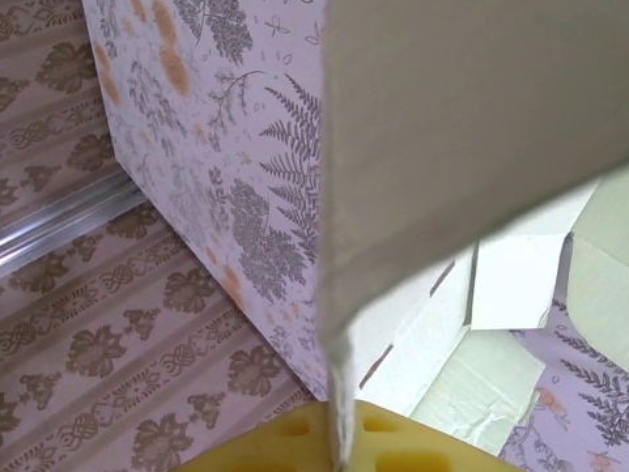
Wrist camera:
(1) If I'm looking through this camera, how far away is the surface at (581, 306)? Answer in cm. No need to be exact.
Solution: About 21 centimeters.
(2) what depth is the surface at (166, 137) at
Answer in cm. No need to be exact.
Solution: About 50 centimeters.
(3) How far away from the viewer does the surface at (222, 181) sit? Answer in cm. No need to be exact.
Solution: About 46 centimeters.
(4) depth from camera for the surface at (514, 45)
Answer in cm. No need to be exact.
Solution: About 7 centimeters.
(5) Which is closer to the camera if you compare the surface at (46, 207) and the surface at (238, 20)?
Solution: The surface at (238, 20).
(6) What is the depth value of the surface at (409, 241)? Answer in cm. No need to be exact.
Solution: About 7 centimeters.
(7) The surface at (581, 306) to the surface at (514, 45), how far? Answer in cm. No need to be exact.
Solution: About 17 centimeters.
